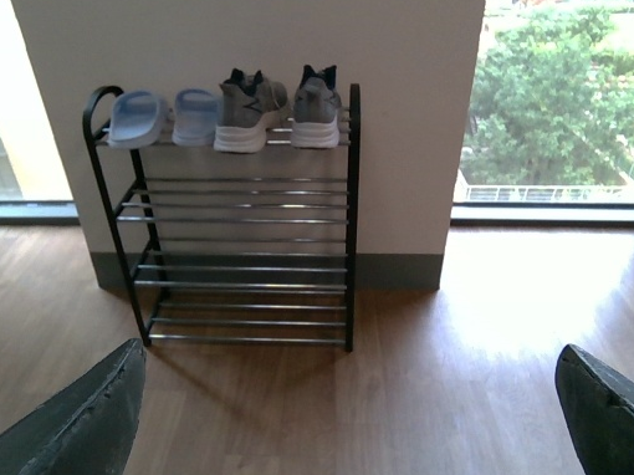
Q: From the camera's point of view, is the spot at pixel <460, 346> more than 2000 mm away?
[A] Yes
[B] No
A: B
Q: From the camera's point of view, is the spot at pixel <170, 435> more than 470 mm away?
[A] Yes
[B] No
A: A
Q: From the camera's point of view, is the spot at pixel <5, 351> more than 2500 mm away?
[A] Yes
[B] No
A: B
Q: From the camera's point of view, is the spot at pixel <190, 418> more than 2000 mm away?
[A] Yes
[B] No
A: B
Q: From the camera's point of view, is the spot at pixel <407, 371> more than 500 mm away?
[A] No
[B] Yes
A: B
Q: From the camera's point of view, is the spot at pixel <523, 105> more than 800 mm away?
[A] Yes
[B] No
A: A
